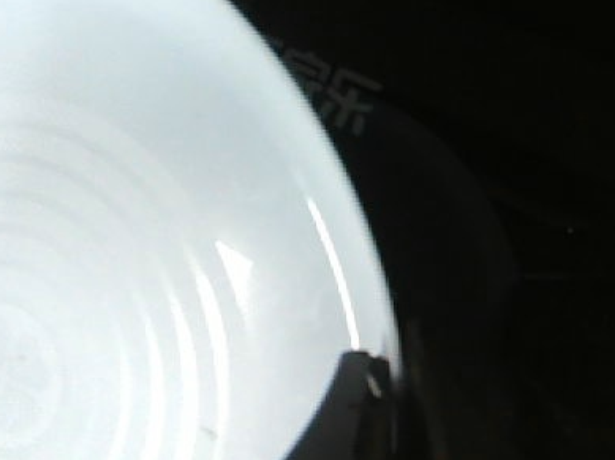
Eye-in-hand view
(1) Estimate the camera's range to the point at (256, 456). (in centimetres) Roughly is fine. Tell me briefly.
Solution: Measured from the camera, the point at (256, 456) is 14 centimetres away.
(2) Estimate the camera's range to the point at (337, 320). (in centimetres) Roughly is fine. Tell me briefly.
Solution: Measured from the camera, the point at (337, 320) is 13 centimetres away.
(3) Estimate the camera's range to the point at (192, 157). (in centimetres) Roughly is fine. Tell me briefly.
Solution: Measured from the camera, the point at (192, 157) is 15 centimetres away.
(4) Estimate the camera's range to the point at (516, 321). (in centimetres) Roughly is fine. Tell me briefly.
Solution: Measured from the camera, the point at (516, 321) is 18 centimetres away.
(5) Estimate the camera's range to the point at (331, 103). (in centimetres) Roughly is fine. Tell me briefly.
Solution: Measured from the camera, the point at (331, 103) is 20 centimetres away.
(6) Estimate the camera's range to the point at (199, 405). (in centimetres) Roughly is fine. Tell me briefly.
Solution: Measured from the camera, the point at (199, 405) is 15 centimetres away.
